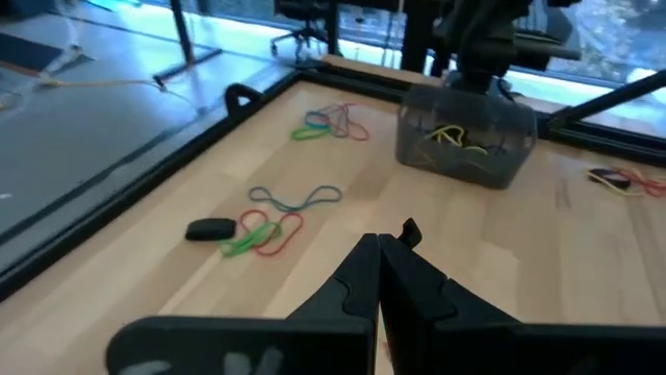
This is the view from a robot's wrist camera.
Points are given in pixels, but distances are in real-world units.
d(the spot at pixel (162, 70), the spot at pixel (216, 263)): 3.054 meters
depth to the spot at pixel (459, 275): 0.382 meters
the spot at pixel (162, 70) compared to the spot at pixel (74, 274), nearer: The spot at pixel (74, 274)
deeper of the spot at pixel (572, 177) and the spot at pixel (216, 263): The spot at pixel (572, 177)
